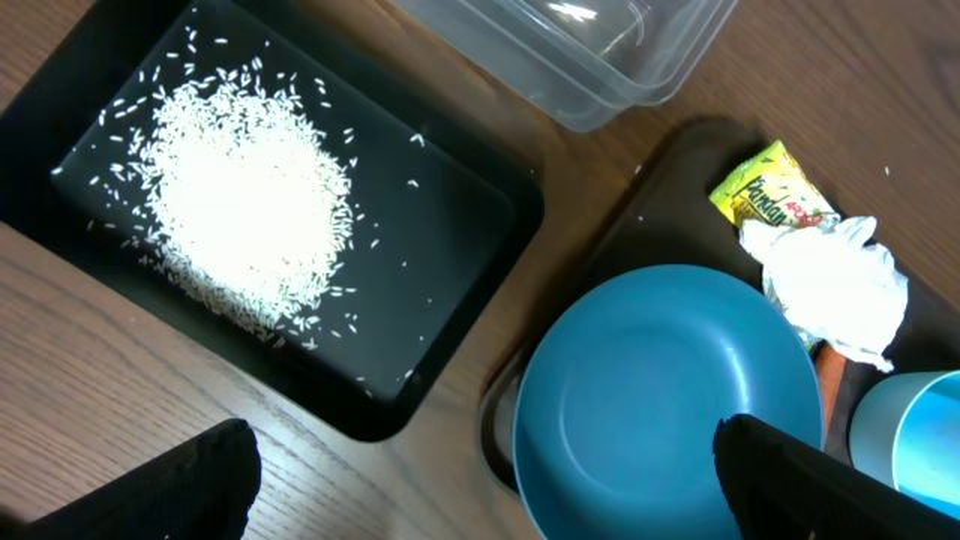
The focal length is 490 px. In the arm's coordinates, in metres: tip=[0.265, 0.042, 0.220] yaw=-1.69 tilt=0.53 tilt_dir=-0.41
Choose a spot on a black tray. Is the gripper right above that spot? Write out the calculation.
Black tray: at (455, 225)
Where the gripper would land: (422, 338)
Gap right in the image ≈ 0.020 m
Gap up in the image ≈ 0.075 m
Image right, in the arm's axes = (cos(yaw), sin(yaw)) = (cos(-1.69), sin(-1.69)) = (-0.119, -0.993)
Image up, in the arm's axes = (-sin(yaw), cos(yaw)) = (0.993, -0.119)
Move = gap right × image right + gap up × image up = 0.020 × (-0.119, -0.993) + 0.075 × (0.993, -0.119) = (0.072, -0.029) m
Target = tip + move = (0.265, 0.042) + (0.072, -0.029) = (0.337, 0.013) m
Distance to move = √(0.072² + (-0.029)²) = 0.078 m
Lined up (within 0.02 m)? 0.078 ≥ 0.02, so no
